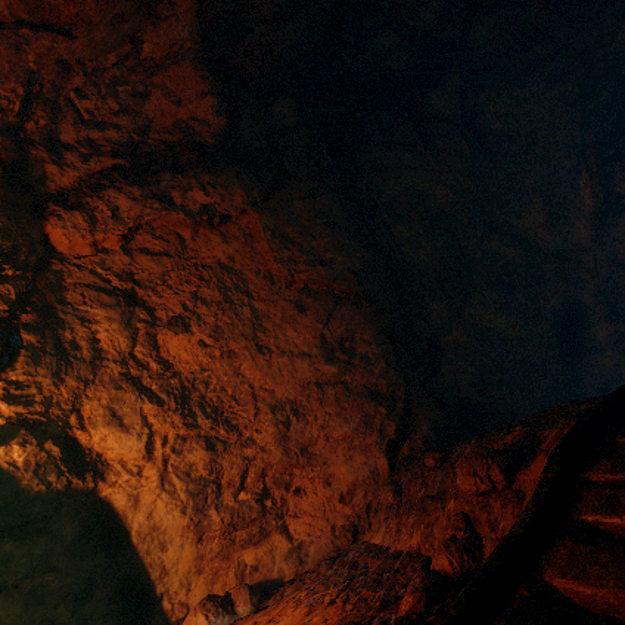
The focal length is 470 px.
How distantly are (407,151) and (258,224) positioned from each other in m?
2.37

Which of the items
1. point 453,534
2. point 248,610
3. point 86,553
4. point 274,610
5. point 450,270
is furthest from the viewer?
point 450,270

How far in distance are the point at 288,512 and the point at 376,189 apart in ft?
11.5

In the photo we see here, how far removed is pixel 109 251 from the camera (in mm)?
4161

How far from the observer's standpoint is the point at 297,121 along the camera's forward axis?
17.8ft

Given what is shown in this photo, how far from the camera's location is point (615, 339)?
6030 millimetres

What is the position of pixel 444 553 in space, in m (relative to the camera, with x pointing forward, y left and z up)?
(2.47, -0.69, -1.24)

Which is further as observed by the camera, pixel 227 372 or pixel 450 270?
pixel 450 270

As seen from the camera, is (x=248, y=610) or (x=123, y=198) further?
(x=123, y=198)

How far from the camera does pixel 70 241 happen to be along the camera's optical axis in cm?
407

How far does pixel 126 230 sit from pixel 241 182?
3.73ft

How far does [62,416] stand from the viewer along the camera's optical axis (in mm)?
3737

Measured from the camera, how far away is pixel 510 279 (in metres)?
5.67

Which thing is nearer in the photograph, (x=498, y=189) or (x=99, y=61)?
(x=99, y=61)

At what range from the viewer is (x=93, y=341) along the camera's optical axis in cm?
397

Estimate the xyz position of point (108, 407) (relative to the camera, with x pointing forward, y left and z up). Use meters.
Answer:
(3.90, 1.59, -0.73)

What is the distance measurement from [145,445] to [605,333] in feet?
18.5

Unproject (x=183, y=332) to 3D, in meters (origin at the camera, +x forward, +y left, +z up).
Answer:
(4.16, 1.08, -0.16)

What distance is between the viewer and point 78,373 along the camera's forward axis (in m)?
3.87

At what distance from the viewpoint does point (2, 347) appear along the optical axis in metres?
3.60

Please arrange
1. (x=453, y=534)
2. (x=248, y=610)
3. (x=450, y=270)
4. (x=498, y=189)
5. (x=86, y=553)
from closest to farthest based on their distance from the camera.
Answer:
(x=453, y=534)
(x=248, y=610)
(x=86, y=553)
(x=450, y=270)
(x=498, y=189)

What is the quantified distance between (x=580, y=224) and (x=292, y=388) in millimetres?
4681

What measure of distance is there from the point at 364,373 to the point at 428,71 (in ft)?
13.2
